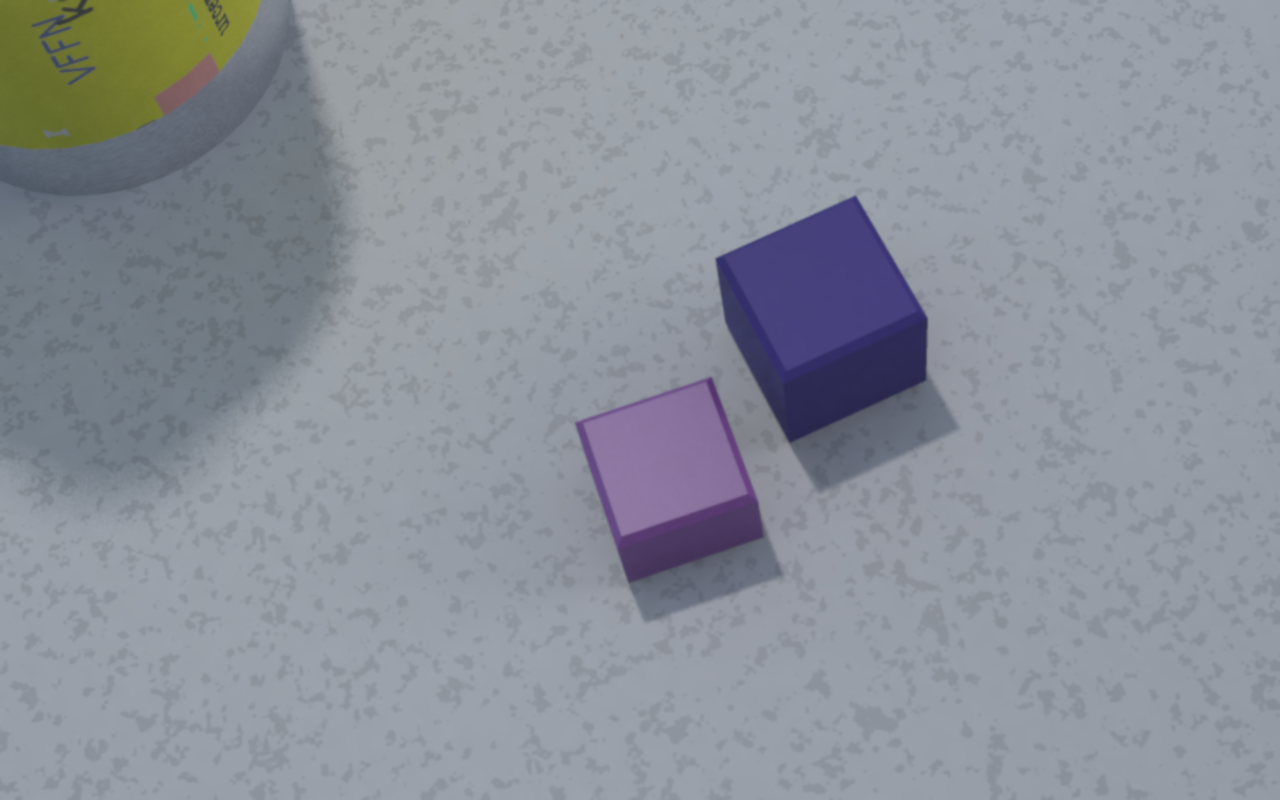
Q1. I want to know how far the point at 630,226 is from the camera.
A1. 352 millimetres

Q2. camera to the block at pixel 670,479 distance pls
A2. 314 millimetres

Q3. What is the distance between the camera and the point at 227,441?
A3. 343 millimetres

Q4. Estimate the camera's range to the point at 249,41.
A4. 360 millimetres

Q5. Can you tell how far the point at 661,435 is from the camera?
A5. 318 millimetres

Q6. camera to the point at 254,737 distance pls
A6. 322 millimetres

